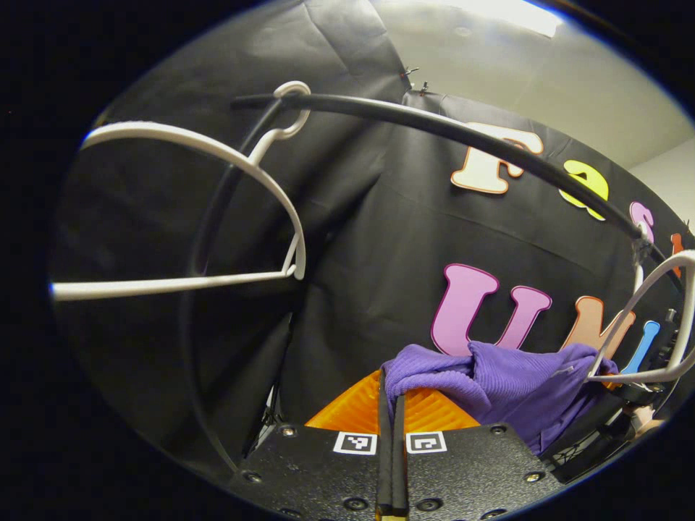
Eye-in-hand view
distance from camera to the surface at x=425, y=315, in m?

Roughly 0.528 meters

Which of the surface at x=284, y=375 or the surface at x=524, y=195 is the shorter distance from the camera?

The surface at x=524, y=195

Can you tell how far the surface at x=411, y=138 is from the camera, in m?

Roughly 0.619 meters

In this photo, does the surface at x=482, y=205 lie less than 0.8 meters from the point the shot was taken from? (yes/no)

Yes

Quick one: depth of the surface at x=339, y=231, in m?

Roughly 0.608 meters

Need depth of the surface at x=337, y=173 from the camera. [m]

Roughly 0.490 meters

